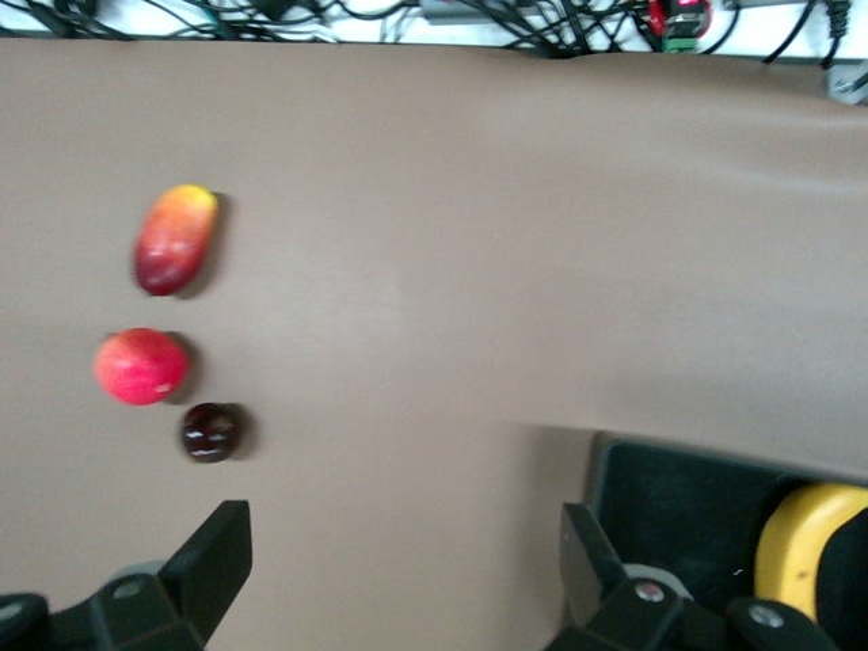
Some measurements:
I need the width of the small dark fruit seen at (210, 431).
a: 0.056 m b: 0.033 m c: 0.019 m
=> a
Say the depth of the box seen at (705, 497).
a: 0.778 m b: 1.232 m c: 0.310 m d: 0.491 m
=> d
How much distance lies between the banana seen at (818, 536) and the small dark fruit seen at (210, 431), point to point?
a: 1.051 m b: 0.557 m
=> b
